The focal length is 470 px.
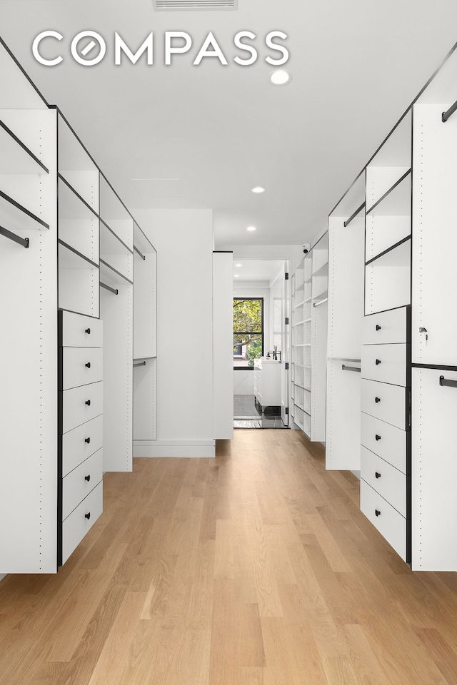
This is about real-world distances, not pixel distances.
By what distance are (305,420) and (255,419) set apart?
74.4 inches

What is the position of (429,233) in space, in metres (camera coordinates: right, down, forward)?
(0.87, -0.47, 2.05)

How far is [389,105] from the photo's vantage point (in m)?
2.95

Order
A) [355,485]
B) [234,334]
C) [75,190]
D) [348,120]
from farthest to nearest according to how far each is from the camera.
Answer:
[234,334], [355,485], [348,120], [75,190]

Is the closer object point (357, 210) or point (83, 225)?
point (83, 225)

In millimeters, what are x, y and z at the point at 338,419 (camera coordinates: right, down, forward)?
(901, 631, 3900)

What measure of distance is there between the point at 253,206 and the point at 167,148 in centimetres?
161

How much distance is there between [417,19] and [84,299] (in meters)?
2.14

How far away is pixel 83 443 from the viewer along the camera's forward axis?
2330mm

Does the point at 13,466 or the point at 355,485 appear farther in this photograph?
the point at 355,485

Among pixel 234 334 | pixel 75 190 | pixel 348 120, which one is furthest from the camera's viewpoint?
pixel 234 334

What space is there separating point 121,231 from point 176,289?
4.24ft

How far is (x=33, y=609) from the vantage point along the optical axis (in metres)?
1.94

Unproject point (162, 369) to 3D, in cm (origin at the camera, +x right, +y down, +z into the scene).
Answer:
(-70, 28, 503)

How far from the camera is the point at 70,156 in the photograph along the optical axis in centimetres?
242

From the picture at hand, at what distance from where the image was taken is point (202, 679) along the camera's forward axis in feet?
4.98

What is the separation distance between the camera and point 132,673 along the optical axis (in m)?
1.55

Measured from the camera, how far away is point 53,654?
1648 mm

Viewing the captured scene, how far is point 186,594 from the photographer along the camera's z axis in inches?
81.7

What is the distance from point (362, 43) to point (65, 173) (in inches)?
66.4

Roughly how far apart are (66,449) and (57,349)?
44 cm

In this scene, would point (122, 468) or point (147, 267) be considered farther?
point (147, 267)

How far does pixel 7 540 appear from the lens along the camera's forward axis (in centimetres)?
199
